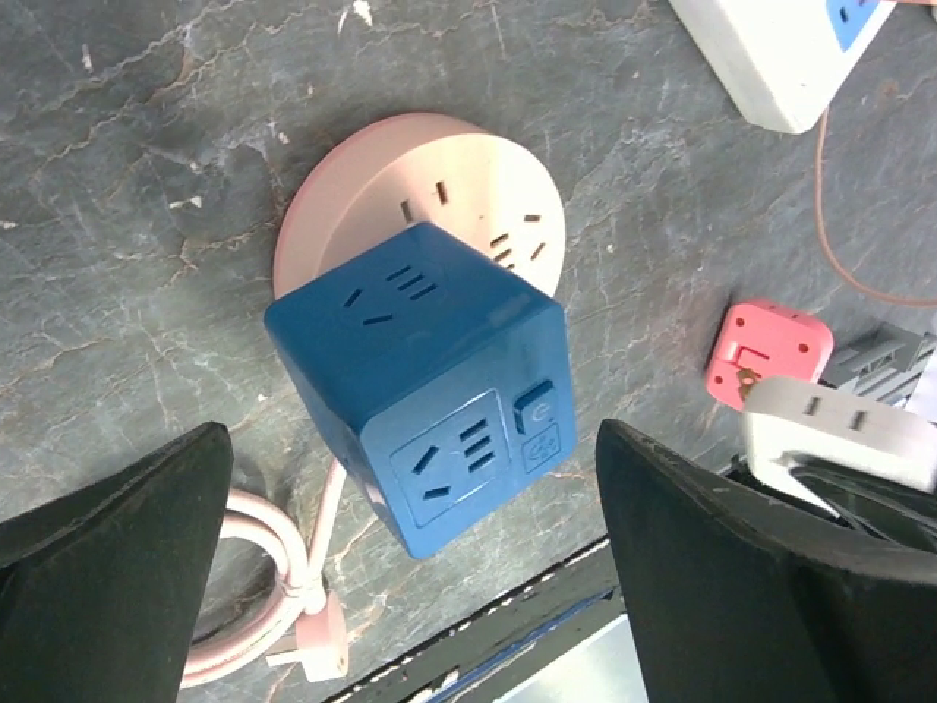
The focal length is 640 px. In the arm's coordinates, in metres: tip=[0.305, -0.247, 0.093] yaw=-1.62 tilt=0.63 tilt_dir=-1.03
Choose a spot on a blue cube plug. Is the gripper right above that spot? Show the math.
Blue cube plug: pixel (419, 337)
Going straight down, the gripper lands at: (410, 432)
Offset right in the picture ≈ 0.008 m
Offset up in the picture ≈ 0.018 m
Picture right, in the arm's axes = (cos(yaw), sin(yaw)) = (cos(-1.62), sin(-1.62)) = (-0.049, -0.999)
Picture up, in the arm's axes = (-sin(yaw), cos(yaw)) = (0.999, -0.049)
Move = offset right × picture right + offset up × picture up = 0.008 × (-0.049, -0.999) + 0.018 × (0.999, -0.049) = (0.018, -0.009) m
Goal = tip + move = (0.305, -0.247) + (0.018, -0.009) = (0.323, -0.256) m
Length of the move = √(0.018² + (-0.009)²) = 0.02012 m
Lined up (within 0.02 m)? 0.02012 ≥ 0.02, so no
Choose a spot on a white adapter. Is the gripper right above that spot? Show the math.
White adapter: pixel (807, 421)
Going straight down, the gripper lands at: (410, 432)
Offset right in the picture ≈ 0.127 m
Offset up in the picture ≈ -0.028 m
Picture right, in the arm's axes = (cos(yaw), sin(yaw)) = (cos(-1.62), sin(-1.62)) = (-0.049, -0.999)
Picture up, in the arm's axes = (-sin(yaw), cos(yaw)) = (0.999, -0.049)
Move = offset right × picture right + offset up × picture up = 0.127 × (-0.049, -0.999) + (-0.028) × (0.999, -0.049) = (-0.034, -0.126) m
Goal = tip + move = (0.305, -0.247) + (-0.034, -0.126) = (0.271, -0.373) m
Length of the move = √((-0.034)² + (-0.126)²) = 0.131 m
Lined up (within 0.02 m)? 0.131 ≥ 0.02, so no
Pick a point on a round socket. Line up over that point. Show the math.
Round socket: pixel (423, 169)
Going straight down, the gripper lands at: (410, 432)
Offset right in the picture ≈ 0.037 m
Offset up in the picture ≈ 0.045 m
Picture right, in the arm's axes = (cos(yaw), sin(yaw)) = (cos(-1.62), sin(-1.62)) = (-0.049, -0.999)
Picture up, in the arm's axes = (-sin(yaw), cos(yaw)) = (0.999, -0.049)
Move = offset right × picture right + offset up × picture up = 0.037 × (-0.049, -0.999) + 0.045 × (0.999, -0.049) = (0.043, -0.039) m
Goal = tip + move = (0.305, -0.247) + (0.043, -0.039) = (0.348, -0.286) m
Length of the move = √(0.043² + (-0.039)²) = 0.058 m
Lined up before the move (within 0.02 m)? 0.058 ≥ 0.02, so no
